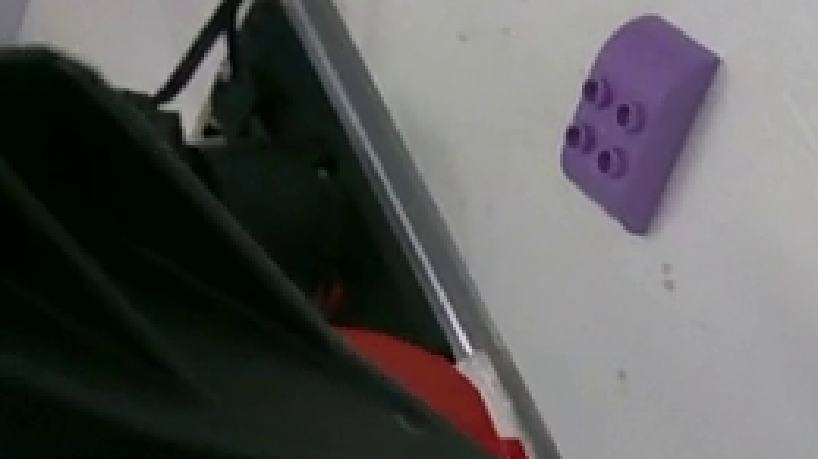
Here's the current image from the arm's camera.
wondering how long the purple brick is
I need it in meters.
0.058
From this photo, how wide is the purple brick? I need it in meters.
0.034
